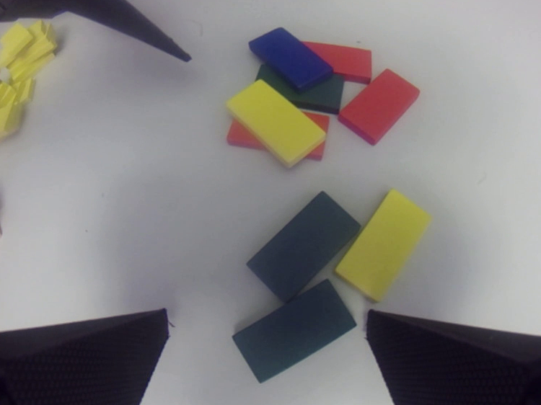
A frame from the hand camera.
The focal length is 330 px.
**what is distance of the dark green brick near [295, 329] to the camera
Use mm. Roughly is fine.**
117 millimetres

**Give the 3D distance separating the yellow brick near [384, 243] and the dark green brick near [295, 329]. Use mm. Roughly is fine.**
47 millimetres

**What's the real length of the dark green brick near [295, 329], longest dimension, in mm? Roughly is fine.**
42 millimetres

